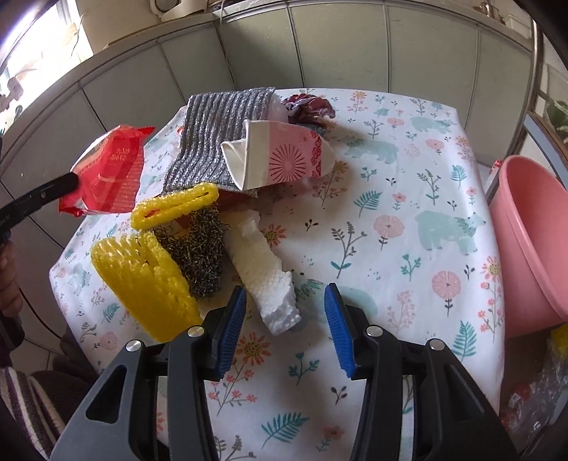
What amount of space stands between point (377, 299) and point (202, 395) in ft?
0.361

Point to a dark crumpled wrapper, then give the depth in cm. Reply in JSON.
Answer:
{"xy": [308, 106], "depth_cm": 19.6}

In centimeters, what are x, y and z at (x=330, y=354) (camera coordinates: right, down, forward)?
(2.6, 6.8, 10.9)

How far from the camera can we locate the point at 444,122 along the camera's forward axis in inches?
8.08

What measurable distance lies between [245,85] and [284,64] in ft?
0.841

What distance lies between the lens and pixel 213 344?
0.233 feet

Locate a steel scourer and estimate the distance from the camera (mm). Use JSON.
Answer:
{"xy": [202, 255], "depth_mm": 131}

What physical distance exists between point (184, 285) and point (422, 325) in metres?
0.133

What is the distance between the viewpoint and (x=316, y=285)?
5.37 inches

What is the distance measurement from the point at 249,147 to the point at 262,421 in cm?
17.4

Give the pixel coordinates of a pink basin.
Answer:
(532,240)

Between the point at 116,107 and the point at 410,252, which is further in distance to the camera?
the point at 116,107

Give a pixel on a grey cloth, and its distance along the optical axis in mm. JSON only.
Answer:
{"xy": [212, 131], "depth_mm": 174}

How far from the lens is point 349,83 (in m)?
0.780

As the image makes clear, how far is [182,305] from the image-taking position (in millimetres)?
94

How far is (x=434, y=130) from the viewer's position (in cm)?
20.3

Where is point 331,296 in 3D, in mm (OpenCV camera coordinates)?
(24, 32, 108)

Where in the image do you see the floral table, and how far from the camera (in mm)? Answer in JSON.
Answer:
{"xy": [408, 219], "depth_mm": 150}

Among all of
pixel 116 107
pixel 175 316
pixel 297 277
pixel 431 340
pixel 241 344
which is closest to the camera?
pixel 431 340

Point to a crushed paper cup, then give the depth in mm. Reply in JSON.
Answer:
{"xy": [284, 156], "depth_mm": 155}

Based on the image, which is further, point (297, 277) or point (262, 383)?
point (297, 277)

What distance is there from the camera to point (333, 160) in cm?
18.4

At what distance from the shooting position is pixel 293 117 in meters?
0.211
